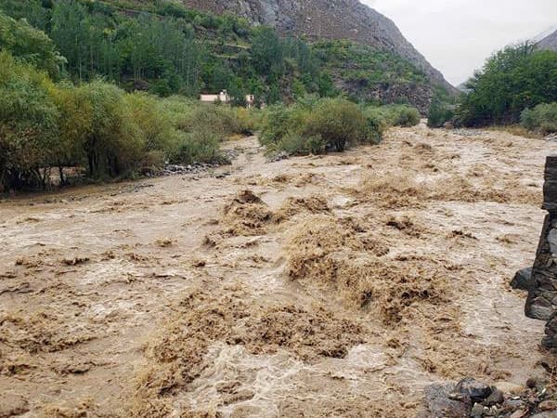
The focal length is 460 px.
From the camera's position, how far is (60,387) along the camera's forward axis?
5573mm

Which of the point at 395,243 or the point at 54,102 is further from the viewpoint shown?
the point at 54,102

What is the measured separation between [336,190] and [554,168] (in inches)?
429

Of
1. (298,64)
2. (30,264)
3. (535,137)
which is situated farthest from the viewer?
(298,64)

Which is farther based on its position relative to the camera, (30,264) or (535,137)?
(535,137)

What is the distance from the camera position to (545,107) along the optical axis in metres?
36.8

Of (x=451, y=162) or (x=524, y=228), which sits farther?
(x=451, y=162)

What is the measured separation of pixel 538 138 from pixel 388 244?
27.1m

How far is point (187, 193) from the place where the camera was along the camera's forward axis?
1667 cm

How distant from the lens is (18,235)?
1122 cm

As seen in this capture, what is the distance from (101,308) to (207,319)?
1.88 metres

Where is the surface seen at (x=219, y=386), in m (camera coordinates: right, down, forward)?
(-0.71, 2.13, 5.53)

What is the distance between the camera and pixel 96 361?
614cm

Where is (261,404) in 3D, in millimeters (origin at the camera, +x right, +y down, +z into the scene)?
(-194, 2212, 5225)

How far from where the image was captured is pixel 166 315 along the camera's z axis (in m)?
7.38

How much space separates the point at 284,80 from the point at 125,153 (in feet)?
192

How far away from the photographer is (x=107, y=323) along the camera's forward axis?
714 cm

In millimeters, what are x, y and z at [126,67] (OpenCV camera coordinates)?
(-17778, -16594, 54209)

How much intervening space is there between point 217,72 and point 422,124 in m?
27.6

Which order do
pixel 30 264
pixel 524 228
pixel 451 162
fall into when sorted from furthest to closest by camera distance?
pixel 451 162
pixel 524 228
pixel 30 264

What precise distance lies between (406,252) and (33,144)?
1197 centimetres

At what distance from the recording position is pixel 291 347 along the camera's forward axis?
636 centimetres

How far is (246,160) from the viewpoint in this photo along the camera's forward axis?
2598cm
